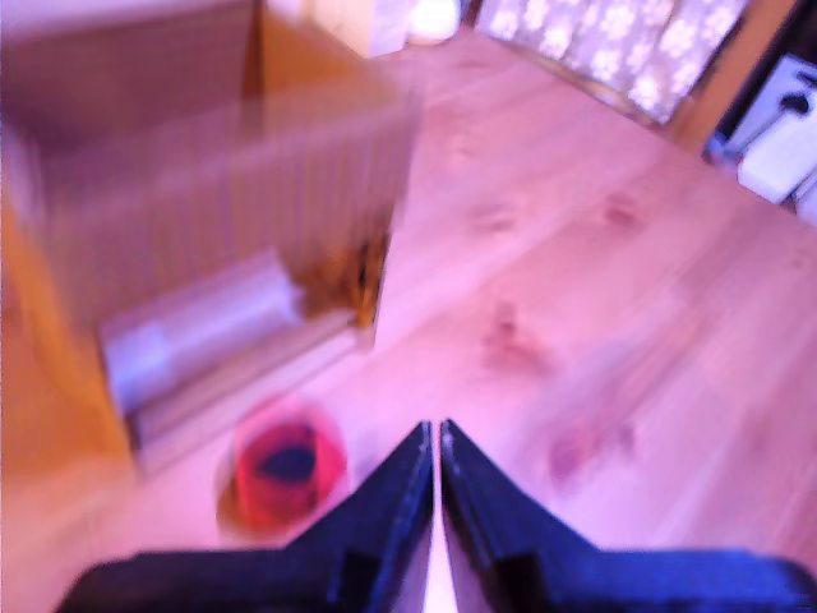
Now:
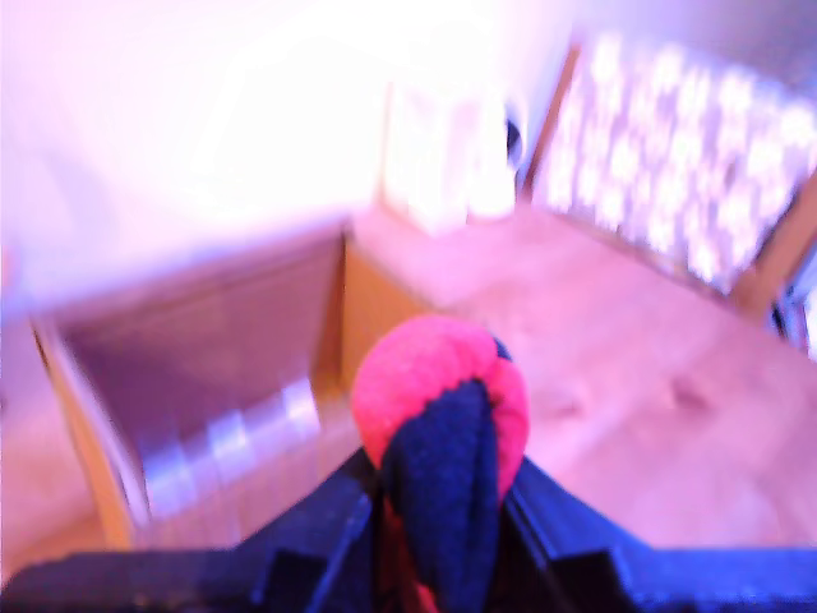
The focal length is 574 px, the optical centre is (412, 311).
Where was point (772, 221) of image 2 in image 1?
[716, 43]
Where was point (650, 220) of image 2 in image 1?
[594, 46]
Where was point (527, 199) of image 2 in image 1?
[471, 23]
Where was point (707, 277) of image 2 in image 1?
[647, 105]
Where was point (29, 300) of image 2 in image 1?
out of view
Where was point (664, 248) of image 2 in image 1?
[607, 76]
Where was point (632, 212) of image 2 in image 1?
[577, 39]
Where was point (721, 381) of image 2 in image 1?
[652, 200]
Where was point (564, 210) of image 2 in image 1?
[509, 35]
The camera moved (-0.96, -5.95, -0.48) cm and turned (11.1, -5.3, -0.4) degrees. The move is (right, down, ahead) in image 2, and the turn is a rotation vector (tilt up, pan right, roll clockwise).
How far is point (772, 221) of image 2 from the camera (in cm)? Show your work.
Same point in image 1: (716, 43)
Lens distortion: small
Without the rotation = (716, 43) rotated by (-11.1, 5.3, 0.4) degrees = (765, 161)
Shift in y = 161 - 221 = -60 px
Pixels from centre = 161 - 311 = -150 px
Depth = (focal length · move down - pixels from centre · move ahead) / shift = (574 · (-5.95) - (-150) · (-0.48)) / (-60) = (-3415.3 - 72) / (-60) = -3487.3 / (-60) = 58.1 cm
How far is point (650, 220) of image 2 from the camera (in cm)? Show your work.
Same point in image 1: (594, 46)
Lens distortion: small
Without the rotation = (594, 46) rotated by (-11.1, 5.3, 0.4) degrees = (641, 166)
Shift in y = 166 - 220 = -54 px
Pixels from centre = 166 - 311 = -145 px
Depth = (focal length · move down - pixels from centre · move ahead) / shift = (574 · (-5.95) - (-145) · (-0.48)) / (-54) = (-3415.3 - 69.6) / (-54) = -3484.9 / (-54) = 64.5 cm
